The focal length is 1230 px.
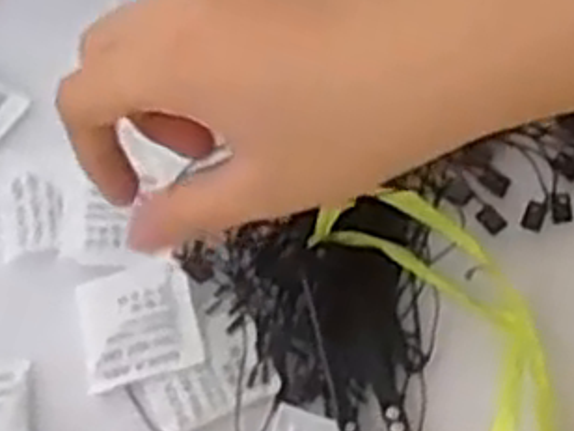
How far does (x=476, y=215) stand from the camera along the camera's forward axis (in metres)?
0.419

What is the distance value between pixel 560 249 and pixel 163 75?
0.156 m

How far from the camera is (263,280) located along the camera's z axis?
41.5 centimetres

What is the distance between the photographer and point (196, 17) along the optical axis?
0.329 meters

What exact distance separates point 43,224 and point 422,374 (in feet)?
0.467

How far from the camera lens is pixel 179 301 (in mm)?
419

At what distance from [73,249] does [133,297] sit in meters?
0.029

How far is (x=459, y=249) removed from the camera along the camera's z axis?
40.2 centimetres

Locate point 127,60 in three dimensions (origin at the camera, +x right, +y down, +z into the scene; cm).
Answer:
(-4.3, -4.2, 34.1)

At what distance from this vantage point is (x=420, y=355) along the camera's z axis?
404 millimetres

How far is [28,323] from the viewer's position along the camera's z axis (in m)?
0.428

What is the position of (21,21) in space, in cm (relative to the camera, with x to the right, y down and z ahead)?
(-9.6, -7.1, 46.5)

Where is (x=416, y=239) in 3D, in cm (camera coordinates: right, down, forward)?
(4.4, 0.8, 41.4)

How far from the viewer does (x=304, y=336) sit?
409 mm

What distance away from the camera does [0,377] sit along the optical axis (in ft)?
1.386
